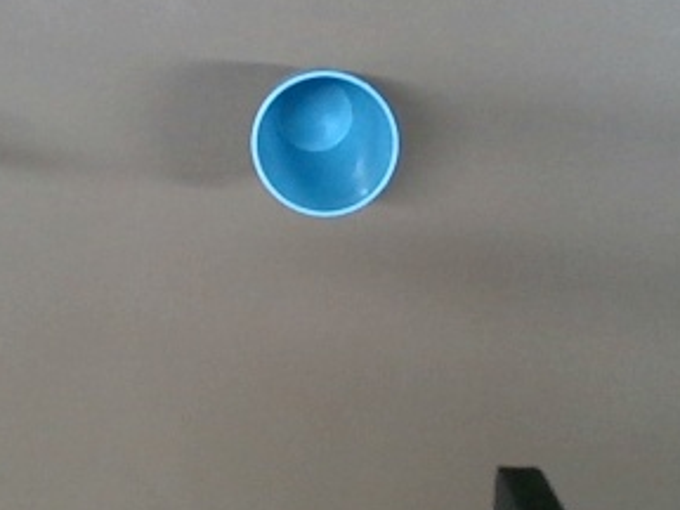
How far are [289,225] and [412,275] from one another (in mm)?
90

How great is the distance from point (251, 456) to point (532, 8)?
0.359 metres

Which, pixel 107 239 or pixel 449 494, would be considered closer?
pixel 107 239

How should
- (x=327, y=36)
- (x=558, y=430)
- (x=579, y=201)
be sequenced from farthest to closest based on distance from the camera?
(x=558, y=430) > (x=579, y=201) > (x=327, y=36)

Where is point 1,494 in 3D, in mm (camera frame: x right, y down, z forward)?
(-240, 168, 648)

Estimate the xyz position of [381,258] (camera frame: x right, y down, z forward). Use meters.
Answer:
(0.027, 0.001, 0.619)

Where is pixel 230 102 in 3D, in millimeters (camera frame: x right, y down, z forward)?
(-71, -98, 579)

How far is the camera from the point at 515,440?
66.8 cm

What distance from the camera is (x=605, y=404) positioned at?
0.665 m

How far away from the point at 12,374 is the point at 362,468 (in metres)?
0.252

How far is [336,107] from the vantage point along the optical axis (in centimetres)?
58.2

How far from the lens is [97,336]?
61.9cm

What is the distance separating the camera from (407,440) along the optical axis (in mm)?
661

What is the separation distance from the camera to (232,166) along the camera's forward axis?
59.2 centimetres

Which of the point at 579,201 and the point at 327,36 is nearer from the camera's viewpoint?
the point at 327,36

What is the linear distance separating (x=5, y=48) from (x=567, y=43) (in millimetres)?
358

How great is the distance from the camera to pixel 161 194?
0.593 m

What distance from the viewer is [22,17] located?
55.1 centimetres

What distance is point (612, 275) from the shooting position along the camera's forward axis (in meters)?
0.637

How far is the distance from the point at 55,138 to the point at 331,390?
25.4 centimetres

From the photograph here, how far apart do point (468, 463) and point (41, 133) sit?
37.3 cm

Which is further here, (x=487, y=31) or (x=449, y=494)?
(x=449, y=494)

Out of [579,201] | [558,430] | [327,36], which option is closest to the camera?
[327,36]
